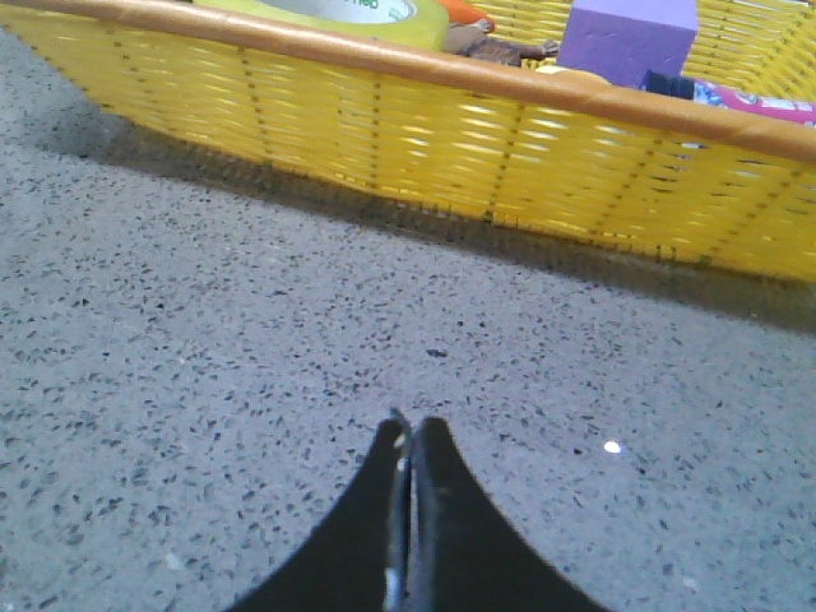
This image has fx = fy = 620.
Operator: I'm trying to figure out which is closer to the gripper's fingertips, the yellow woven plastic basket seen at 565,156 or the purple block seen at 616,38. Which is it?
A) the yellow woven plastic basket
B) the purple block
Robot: A) the yellow woven plastic basket
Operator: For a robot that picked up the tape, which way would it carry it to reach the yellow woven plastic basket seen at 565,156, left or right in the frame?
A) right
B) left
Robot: A) right
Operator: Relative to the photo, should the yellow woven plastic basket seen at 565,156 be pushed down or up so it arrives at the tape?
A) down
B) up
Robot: B) up
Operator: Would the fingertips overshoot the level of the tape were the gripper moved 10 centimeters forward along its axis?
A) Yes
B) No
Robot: B) No
